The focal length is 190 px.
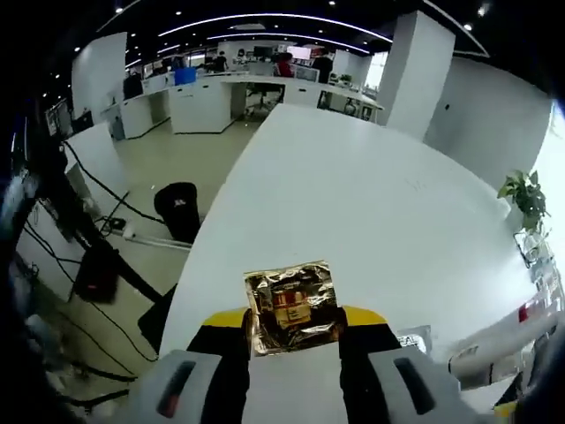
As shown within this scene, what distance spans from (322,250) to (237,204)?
14.4 cm

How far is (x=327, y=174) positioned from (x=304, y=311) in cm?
30.8

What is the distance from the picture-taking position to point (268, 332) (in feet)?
0.346

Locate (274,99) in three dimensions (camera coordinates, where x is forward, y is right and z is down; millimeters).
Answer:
(2901, -303, -2293)

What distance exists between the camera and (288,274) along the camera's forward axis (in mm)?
127

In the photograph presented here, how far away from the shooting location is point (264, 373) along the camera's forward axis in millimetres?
135

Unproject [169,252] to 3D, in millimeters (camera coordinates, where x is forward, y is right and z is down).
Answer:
(996, -772, 185)

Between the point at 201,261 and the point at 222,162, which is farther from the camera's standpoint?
the point at 222,162

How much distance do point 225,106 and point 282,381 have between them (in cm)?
265.1

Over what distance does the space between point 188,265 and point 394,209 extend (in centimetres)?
35.9

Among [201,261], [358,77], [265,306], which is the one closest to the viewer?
[265,306]

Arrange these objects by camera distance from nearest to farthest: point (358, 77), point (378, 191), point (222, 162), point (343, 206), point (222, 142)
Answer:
point (343, 206), point (378, 191), point (222, 162), point (222, 142), point (358, 77)

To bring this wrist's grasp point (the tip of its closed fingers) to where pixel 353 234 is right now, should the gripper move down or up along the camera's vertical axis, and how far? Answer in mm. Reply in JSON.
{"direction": "up", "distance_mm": 33}

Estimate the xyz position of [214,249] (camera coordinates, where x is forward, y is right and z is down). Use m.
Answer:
(0.221, -0.098, 0.033)

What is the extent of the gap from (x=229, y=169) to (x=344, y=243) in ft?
5.301

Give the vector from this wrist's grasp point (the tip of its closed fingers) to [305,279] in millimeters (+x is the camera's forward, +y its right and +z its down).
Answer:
(1, 13, -11)

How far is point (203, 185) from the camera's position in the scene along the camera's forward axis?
143.5 centimetres

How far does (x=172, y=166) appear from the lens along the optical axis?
5.190 feet

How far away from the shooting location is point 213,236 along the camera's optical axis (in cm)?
23.4

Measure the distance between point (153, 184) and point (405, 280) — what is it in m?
1.918

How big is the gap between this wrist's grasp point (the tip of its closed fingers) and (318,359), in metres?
0.095

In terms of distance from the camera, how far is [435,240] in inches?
11.26

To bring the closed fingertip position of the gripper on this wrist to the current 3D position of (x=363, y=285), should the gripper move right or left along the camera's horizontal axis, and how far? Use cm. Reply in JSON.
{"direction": "right", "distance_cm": 9.3}

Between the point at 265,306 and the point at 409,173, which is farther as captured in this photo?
the point at 409,173

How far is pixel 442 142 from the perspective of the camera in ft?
6.713

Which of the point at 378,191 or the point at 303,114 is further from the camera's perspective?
the point at 303,114

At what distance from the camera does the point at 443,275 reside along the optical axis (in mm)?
233
